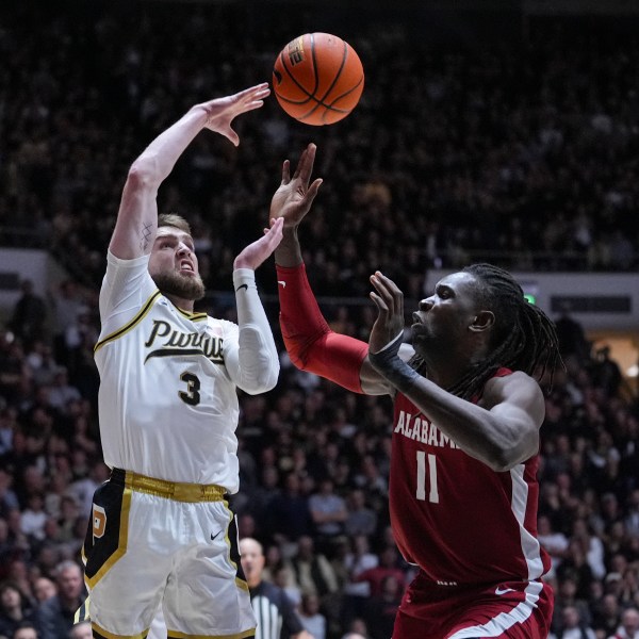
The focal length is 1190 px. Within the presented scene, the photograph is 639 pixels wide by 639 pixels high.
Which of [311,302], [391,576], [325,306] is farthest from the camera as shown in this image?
[325,306]

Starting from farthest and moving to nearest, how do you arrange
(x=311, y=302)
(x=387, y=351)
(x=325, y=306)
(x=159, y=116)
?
1. (x=159, y=116)
2. (x=325, y=306)
3. (x=311, y=302)
4. (x=387, y=351)

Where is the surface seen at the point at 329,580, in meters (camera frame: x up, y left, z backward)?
(-2.52, -0.10, -11.45)

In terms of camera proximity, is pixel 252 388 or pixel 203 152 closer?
pixel 252 388

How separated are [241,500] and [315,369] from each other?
7263 mm

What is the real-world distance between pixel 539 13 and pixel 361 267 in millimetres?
9949

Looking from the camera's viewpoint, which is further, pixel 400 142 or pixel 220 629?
pixel 400 142

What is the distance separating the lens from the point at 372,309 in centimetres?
1565

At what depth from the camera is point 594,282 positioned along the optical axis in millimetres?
17938

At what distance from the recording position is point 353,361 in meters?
4.90

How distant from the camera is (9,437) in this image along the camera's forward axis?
11.9 m

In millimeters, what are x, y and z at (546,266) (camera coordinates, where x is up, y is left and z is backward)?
(790, -3408, -17828)

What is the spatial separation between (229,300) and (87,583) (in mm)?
9939

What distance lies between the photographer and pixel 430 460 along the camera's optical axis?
14.2 feet

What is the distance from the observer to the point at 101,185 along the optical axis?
640 inches

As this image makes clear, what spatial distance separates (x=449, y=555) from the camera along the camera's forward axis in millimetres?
4227

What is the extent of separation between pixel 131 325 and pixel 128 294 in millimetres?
121

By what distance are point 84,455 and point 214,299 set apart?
298 cm

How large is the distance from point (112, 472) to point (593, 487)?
1057cm

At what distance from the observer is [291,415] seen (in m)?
13.7

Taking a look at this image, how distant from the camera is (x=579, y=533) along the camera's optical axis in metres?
13.0

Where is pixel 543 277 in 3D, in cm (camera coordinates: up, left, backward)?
(62, -332, -1764)

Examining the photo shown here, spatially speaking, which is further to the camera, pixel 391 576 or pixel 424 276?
pixel 424 276
